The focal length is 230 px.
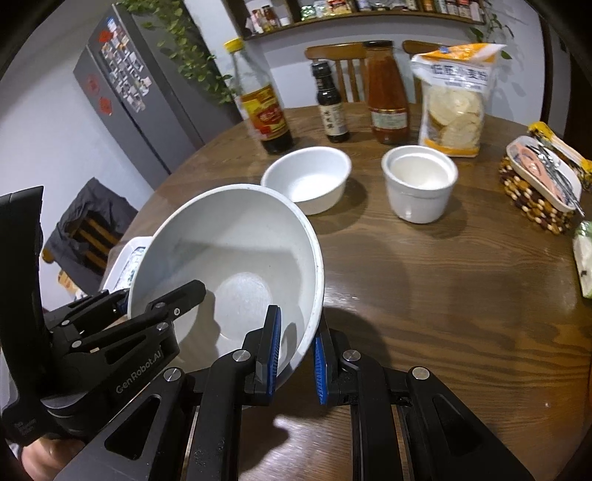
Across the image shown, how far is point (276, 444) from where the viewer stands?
15.3 centimetres

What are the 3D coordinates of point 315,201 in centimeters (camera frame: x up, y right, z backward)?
(5.8, 2.4, -24.9)

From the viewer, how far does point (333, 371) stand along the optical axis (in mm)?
72

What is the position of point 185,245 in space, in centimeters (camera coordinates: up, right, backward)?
(0.7, -8.7, -16.8)

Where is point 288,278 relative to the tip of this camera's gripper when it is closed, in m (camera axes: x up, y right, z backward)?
(0.020, -0.005, -0.020)

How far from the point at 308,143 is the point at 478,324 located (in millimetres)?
412

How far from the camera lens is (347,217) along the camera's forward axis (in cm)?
27.8

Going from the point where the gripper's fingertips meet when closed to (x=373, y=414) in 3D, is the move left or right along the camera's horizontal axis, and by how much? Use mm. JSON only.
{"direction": "right", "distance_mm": 22}

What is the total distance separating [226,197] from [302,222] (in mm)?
64

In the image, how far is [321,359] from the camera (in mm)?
79

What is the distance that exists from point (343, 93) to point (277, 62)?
1.666ft

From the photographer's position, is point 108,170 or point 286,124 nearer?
point 286,124

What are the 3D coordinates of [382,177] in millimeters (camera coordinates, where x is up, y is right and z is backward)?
(111, 129, -303)

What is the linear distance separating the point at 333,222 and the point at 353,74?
108.0 cm

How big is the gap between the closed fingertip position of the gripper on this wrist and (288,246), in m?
0.045

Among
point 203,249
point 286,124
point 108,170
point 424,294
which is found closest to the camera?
point 203,249

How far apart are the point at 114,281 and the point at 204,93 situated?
1232 mm

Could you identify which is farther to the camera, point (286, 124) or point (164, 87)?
point (164, 87)

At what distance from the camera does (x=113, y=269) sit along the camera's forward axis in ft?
1.133

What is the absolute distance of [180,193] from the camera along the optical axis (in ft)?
1.523

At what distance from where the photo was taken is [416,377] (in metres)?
0.063

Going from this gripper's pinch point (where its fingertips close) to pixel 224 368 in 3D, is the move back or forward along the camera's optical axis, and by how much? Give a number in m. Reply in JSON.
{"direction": "back", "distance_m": 0.059}

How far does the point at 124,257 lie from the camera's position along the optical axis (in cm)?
36.9

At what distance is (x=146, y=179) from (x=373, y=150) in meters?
1.920

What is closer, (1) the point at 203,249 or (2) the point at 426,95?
(1) the point at 203,249

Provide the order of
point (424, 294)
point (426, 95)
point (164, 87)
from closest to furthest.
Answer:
1. point (424, 294)
2. point (426, 95)
3. point (164, 87)

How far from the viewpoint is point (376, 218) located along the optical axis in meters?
0.264
